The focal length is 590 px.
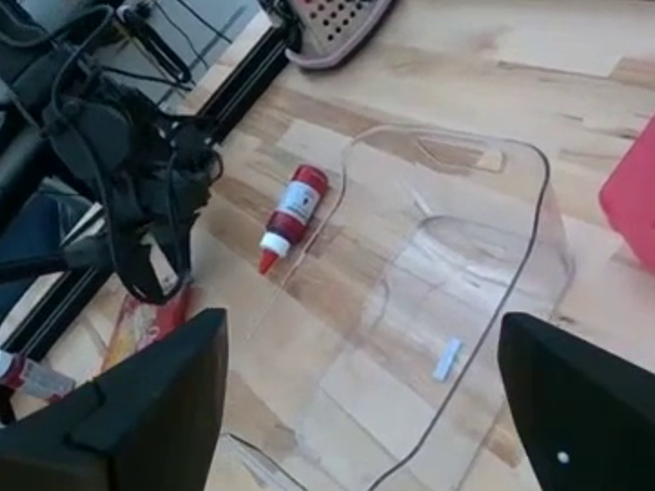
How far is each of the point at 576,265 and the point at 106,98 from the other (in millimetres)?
437

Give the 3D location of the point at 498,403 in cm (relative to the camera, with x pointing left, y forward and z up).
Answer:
(-11.5, 40.2, -10.6)

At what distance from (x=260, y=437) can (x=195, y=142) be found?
419 mm

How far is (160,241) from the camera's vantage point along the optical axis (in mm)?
642

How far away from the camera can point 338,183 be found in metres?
0.613

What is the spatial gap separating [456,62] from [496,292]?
0.927ft

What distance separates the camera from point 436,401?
1.397 ft

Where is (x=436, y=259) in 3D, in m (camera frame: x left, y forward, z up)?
(-0.091, 0.494, -0.012)

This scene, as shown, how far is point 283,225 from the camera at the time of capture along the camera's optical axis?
584mm

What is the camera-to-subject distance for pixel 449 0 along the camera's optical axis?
68.1 cm

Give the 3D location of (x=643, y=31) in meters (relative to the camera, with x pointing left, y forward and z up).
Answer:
(-0.269, 0.502, 0.183)

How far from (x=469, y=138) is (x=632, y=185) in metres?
0.193

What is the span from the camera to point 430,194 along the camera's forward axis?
535 mm

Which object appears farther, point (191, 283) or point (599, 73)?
point (191, 283)

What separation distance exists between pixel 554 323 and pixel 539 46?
0.949 feet

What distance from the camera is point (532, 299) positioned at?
1.404 feet

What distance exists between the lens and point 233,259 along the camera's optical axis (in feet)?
2.107

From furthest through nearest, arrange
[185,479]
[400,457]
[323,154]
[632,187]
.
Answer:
[323,154]
[400,457]
[632,187]
[185,479]

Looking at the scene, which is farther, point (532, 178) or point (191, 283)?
point (191, 283)

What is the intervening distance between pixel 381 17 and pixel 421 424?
523mm

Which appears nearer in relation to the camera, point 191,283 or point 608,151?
point 608,151

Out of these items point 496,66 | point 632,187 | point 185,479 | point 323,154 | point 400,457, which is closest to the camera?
point 185,479

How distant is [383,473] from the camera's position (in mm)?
418
